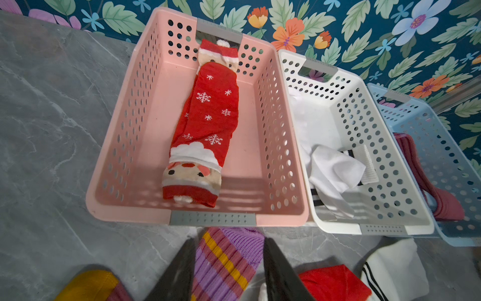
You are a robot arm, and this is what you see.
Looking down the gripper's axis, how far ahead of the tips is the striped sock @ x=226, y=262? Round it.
6 cm
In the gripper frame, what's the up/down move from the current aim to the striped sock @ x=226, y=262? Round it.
12 cm down
